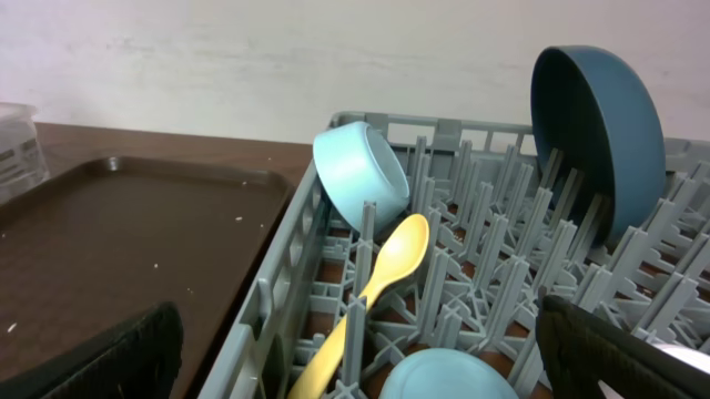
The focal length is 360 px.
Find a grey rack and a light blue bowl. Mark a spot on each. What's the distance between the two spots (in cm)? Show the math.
Grey rack: pixel (482, 188), depth: about 33.3 cm
Light blue bowl: pixel (361, 173), depth: about 31.7 cm
Offset across the image: about 11.3 cm
Depth offset = 33.3 - 31.7 = 1.6 cm
Distance = sqrt(offset across the image^2 + depth offset^2) = sqrt(11.3^2 + 1.6^2) = 11.4 cm
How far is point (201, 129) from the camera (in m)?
0.628
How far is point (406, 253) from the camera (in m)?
0.240
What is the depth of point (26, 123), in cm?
42.2
